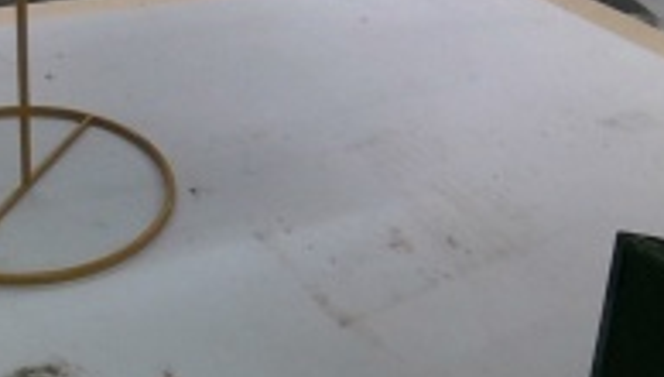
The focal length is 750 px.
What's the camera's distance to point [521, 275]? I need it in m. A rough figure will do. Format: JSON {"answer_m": 0.42}
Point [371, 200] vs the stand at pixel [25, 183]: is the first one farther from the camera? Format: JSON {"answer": true}
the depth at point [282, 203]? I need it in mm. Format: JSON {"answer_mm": 425}
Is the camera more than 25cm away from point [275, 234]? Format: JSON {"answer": true}
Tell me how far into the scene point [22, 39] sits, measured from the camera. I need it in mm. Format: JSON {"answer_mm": 337}
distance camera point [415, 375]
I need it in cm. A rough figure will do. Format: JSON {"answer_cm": 34}
